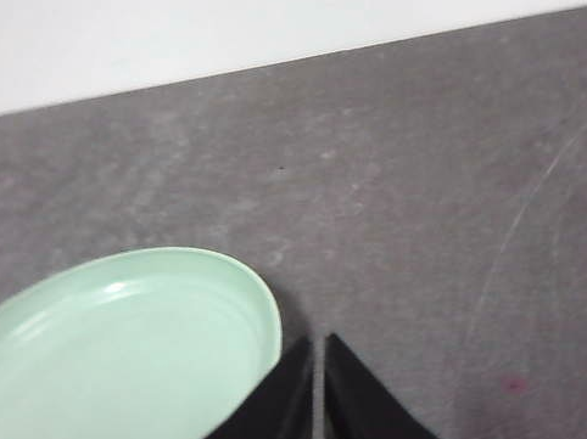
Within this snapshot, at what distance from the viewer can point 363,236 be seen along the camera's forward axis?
36.0cm

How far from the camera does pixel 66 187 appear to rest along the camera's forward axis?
0.53 meters

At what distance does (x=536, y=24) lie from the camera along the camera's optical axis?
0.62 m

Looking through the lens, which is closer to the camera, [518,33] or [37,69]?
[518,33]

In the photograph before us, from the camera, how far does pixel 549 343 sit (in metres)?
0.26

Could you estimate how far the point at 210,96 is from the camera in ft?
2.19

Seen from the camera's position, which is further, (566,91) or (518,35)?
(518,35)

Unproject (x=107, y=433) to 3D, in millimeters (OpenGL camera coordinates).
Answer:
(-90, -104, -270)

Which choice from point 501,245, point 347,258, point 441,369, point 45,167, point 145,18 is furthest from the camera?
point 145,18

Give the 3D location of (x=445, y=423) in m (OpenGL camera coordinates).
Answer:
(0.065, -0.088, -0.233)

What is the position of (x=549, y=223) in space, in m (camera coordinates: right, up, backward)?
(0.155, -0.002, -0.328)

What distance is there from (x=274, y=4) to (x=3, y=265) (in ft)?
1.43

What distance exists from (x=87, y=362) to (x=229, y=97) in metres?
0.40

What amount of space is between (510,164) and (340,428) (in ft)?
1.12

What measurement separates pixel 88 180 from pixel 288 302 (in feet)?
0.98

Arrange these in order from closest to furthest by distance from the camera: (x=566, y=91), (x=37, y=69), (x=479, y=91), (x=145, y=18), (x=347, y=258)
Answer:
(x=347, y=258)
(x=566, y=91)
(x=479, y=91)
(x=145, y=18)
(x=37, y=69)

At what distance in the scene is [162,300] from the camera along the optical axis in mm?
341

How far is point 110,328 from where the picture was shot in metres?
0.34

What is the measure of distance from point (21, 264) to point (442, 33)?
1.736 feet

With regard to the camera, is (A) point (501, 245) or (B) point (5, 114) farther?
(B) point (5, 114)

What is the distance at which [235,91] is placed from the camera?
65.9cm

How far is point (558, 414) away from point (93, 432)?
0.21 metres

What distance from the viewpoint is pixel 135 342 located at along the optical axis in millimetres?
322
